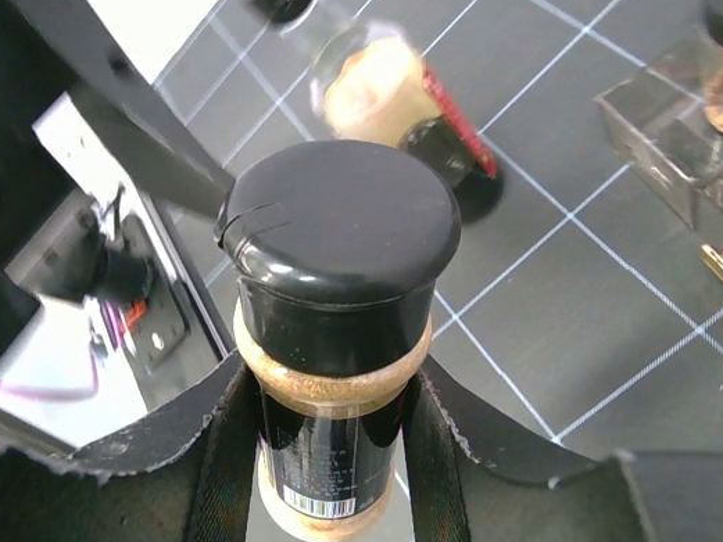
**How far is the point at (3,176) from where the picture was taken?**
about 174 millimetres

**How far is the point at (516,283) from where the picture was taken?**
about 392 millimetres

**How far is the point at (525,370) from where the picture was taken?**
about 372 millimetres

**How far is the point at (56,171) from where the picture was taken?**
about 196 millimetres

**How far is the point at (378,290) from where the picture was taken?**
about 79 millimetres

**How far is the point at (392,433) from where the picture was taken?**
about 123 millimetres

